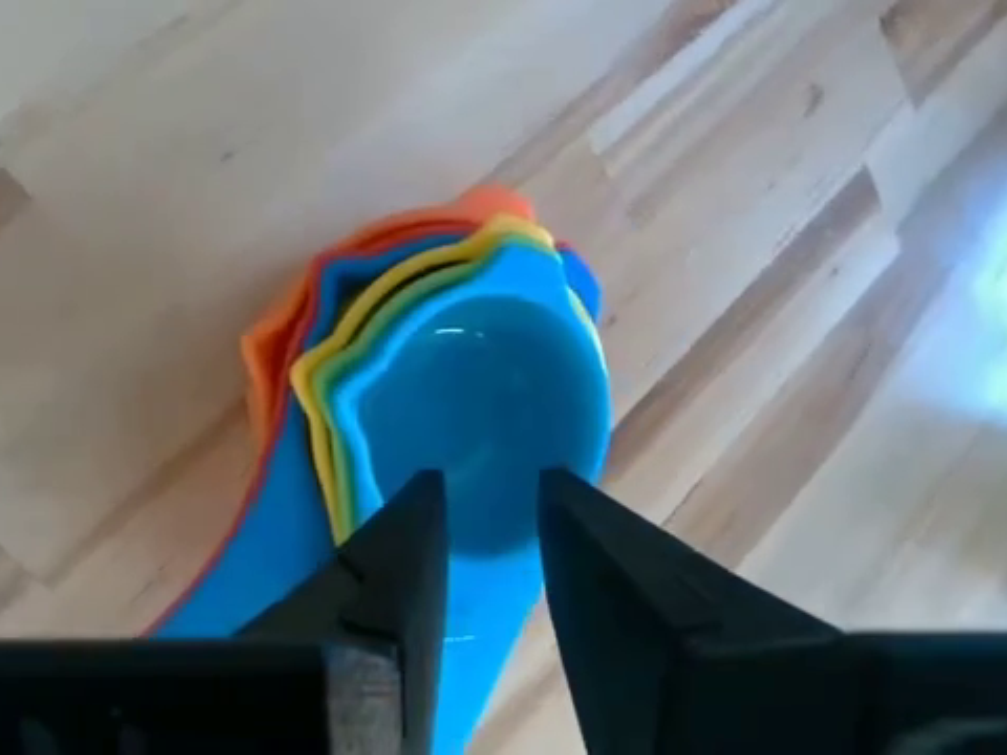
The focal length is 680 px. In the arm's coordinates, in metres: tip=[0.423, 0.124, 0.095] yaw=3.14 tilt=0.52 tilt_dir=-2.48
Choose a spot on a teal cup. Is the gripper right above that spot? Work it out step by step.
Teal cup: pixel (485, 410)
Where the gripper would land: (414, 459)
Error right in the image ≈ 0.017 m
Error up in the image ≈ 0.010 m
Image right, in the arm's axes = (cos(yaw), sin(yaw)) = (cos(3.14), sin(3.14)) = (-1.000, 0.002)
Image up, in the arm's axes = (-sin(yaw), cos(yaw)) = (-0.002, -1.000)
Move = error right * image right + error up * image up = 0.017 * (-1.000, 0.002) + 0.010 * (-0.002, -1.000) = (-0.017, -0.010) m
New position = tip + move = (0.423, 0.124) + (-0.017, -0.010) = (0.406, 0.114) m
Distance to move = sqrt((-0.017)^2 + (-0.010)^2) = 0.01972 m
Lined up (within 0.02 m)? 0.01972 < 0.02, so yes
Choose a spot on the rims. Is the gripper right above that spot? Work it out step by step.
Rims: pixel (475, 554)
Where the gripper would land: (414, 459)
Error right in the image ≈ 0.012 m
Error up in the image ≈ -0.020 m
Image right, in the arm's axes = (cos(yaw), sin(yaw)) = (cos(3.14), sin(3.14)) = (-1.000, 0.002)
Image up, in the arm's axes = (-sin(yaw), cos(yaw)) = (-0.002, -1.000)
Move = error right * image right + error up * image up = 0.012 * (-1.000, 0.002) + (-0.020) * (-0.002, -1.000) = (-0.012, 0.020) m
New position = tip + move = (0.423, 0.124) + (-0.012, 0.020) = (0.411, 0.144) m
Distance to move = sqrt((-0.012)^2 + 0.020^2) = 0.023 m
Lined up (within 0.02 m)? 0.023 >= 0.02, so no
